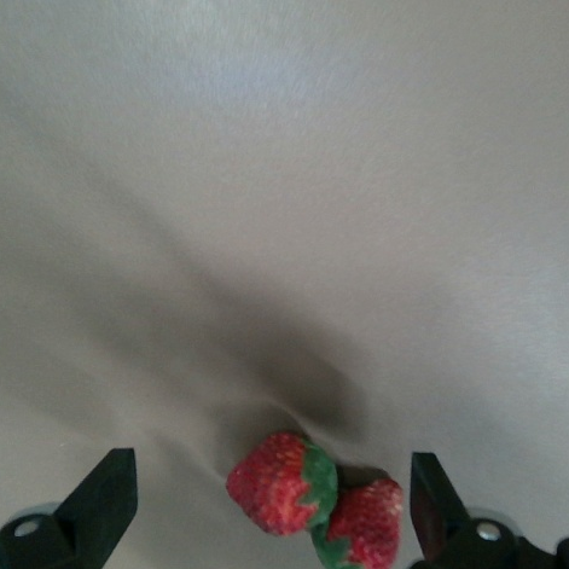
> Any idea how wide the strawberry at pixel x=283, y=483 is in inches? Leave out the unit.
1.2
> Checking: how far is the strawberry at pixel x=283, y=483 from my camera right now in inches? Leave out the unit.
5.8
